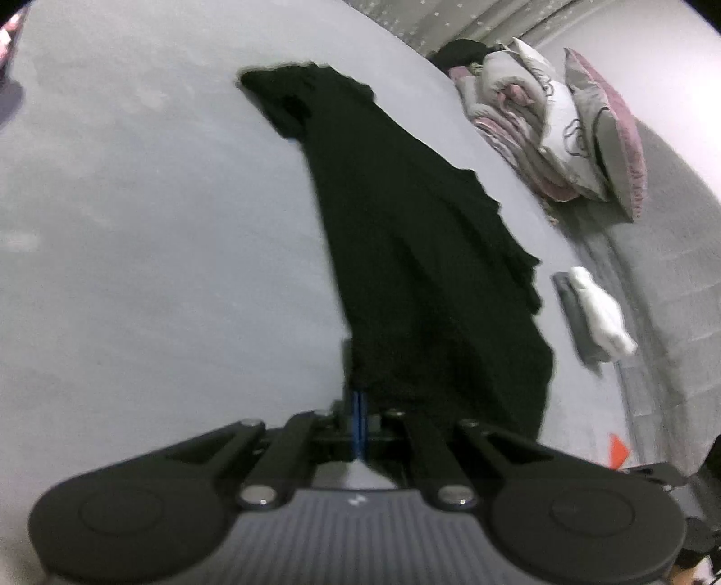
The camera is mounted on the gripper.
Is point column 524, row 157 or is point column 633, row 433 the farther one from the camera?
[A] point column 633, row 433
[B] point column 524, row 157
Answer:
[B]
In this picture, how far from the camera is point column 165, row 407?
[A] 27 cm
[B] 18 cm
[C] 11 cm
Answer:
[C]
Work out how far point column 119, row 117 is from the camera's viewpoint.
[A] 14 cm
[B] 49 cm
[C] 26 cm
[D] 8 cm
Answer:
[A]
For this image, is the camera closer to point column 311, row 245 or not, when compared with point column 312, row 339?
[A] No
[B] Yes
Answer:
[A]
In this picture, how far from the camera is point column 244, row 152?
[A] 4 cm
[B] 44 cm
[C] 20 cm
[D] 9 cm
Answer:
[C]
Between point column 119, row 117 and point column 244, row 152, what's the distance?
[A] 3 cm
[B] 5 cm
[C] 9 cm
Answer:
[C]
